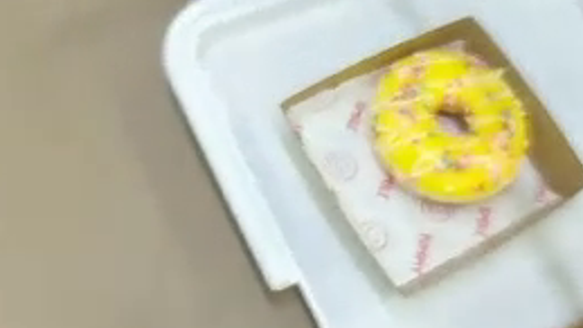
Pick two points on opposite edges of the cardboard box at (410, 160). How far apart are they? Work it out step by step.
True size ~ 13.9 cm
Opposite edges: (338, 207), (528, 87)
Size in the image = sqrt((528 - 338)**2 + (207 - 87)**2) = 225 px
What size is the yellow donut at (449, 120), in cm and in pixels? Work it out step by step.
True size ~ 9.2 cm
Opposite edges: (374, 125), (527, 125)
Size in the image = 527 - 374 = 153 px
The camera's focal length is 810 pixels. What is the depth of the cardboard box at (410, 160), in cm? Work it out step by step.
Depth = focal length * true size / size in the image = 810 * 13.9 / 225 = 50.0 cm
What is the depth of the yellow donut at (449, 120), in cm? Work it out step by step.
Depth = focal length * true size / size in the image = 810 * 9.2 / 153 = 48.7 cm
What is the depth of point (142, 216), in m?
0.442
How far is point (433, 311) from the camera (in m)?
0.450
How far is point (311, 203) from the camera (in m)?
0.457
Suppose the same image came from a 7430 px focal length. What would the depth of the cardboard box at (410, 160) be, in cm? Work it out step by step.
Depth = focal length * true size / size in the image = 7430 * 13.9 / 225 = 459.0 cm
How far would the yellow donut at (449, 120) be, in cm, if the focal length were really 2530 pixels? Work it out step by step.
Depth = focal length * true size / size in the image = 2530 * 9.2 / 153 = 152.1 cm
